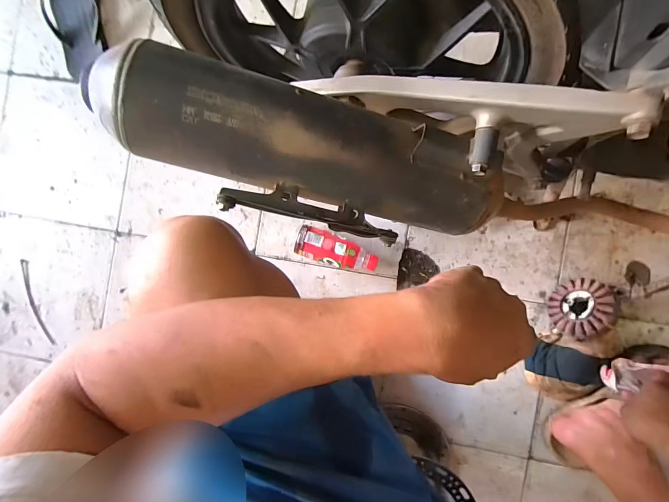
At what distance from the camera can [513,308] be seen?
0.249m

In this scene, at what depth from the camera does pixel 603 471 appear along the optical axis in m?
0.516

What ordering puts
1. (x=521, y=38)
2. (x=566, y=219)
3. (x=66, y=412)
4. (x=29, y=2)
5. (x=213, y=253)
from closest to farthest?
(x=66, y=412)
(x=213, y=253)
(x=521, y=38)
(x=566, y=219)
(x=29, y=2)

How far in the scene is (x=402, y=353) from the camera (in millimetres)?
200

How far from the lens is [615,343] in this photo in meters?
0.587

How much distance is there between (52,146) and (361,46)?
0.756m

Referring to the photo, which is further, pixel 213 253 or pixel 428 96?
pixel 428 96

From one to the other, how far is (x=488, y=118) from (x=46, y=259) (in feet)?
2.768

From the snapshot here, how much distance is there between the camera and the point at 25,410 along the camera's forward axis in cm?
18.7

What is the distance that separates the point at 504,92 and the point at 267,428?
0.364 m

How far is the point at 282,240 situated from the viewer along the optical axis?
68.1cm

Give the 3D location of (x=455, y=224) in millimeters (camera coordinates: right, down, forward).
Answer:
(141, -30, 386)

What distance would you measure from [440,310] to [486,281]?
7.7cm

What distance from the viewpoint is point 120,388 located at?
0.196 m

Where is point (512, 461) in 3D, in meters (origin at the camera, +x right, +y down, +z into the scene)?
(0.350, 0.414, 0.654)

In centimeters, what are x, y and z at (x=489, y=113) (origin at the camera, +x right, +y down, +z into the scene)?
(15.2, -13.5, 32.8)

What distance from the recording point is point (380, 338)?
20.1 cm

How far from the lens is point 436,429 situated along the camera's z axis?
659 mm

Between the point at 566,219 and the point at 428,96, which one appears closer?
the point at 428,96

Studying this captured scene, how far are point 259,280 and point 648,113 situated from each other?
33.5cm

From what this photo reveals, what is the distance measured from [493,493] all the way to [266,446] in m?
0.627

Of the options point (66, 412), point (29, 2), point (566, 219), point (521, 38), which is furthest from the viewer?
point (29, 2)

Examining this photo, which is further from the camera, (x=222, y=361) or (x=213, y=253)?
(x=213, y=253)
